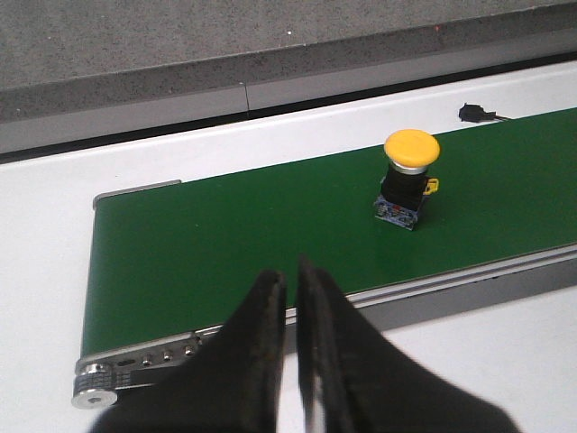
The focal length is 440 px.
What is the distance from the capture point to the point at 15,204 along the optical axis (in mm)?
494

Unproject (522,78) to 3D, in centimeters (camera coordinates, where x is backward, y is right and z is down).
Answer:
(-61.4, 32.1, -16.3)

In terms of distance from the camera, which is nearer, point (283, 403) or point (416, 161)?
point (416, 161)

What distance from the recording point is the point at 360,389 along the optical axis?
0.065m

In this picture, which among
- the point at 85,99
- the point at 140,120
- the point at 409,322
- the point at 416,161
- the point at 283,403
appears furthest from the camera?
the point at 140,120

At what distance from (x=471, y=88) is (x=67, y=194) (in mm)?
526

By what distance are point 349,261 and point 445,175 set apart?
12.8 centimetres

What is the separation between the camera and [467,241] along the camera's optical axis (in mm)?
344

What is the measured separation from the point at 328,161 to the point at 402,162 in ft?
0.389

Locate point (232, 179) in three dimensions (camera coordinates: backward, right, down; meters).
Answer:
(-0.407, -0.053, -0.015)

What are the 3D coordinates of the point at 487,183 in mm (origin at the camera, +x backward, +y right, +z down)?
(-385, 171, -11)

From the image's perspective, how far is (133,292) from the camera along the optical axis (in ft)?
1.082

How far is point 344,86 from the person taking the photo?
0.586m

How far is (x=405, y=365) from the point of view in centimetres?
7.2

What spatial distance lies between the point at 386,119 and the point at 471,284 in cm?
27.9

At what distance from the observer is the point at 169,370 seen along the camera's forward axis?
304 mm

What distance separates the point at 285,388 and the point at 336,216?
13.9 centimetres

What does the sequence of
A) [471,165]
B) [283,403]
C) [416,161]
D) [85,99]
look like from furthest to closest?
[85,99] → [471,165] → [283,403] → [416,161]

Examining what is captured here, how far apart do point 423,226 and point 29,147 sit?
47.5cm

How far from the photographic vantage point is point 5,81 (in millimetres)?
490

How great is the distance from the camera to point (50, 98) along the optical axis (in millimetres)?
500

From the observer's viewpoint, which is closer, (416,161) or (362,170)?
(416,161)
